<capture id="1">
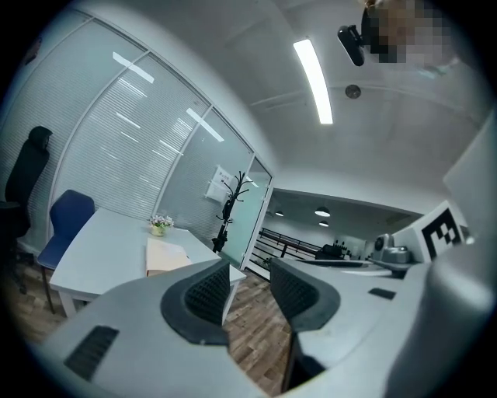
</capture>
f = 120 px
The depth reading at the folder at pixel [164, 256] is 0.49m.
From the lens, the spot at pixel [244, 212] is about 2.26m away.
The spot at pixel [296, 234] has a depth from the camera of 5.87m.
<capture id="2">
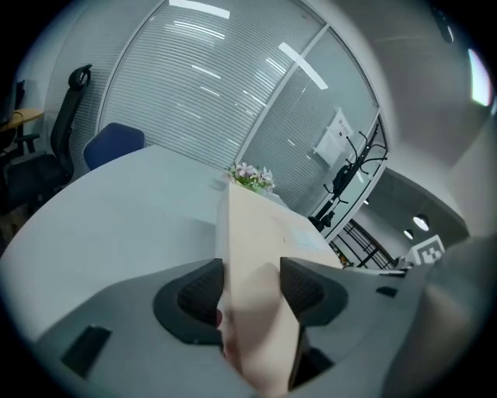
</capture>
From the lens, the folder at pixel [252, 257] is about 0.10m away.
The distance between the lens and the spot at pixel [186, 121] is 0.58m.
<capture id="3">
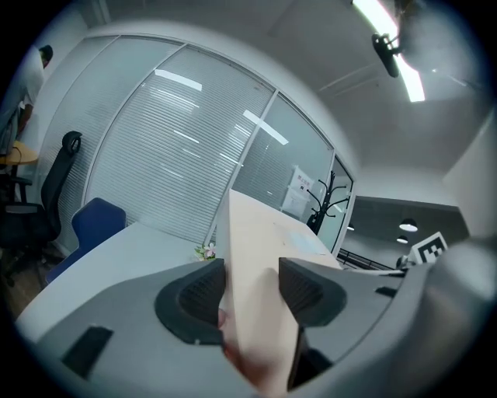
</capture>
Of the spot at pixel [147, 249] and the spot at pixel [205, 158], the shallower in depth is the spot at pixel [147, 249].
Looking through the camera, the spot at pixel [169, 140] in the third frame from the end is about 1.03m away.
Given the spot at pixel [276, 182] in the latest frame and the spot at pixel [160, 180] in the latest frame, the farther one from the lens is the spot at pixel [276, 182] in the latest frame.
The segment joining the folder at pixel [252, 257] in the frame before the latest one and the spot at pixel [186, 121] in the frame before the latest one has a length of 0.81m.
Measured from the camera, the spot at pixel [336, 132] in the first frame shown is 2.15m away.
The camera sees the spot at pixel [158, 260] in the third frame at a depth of 0.42m.
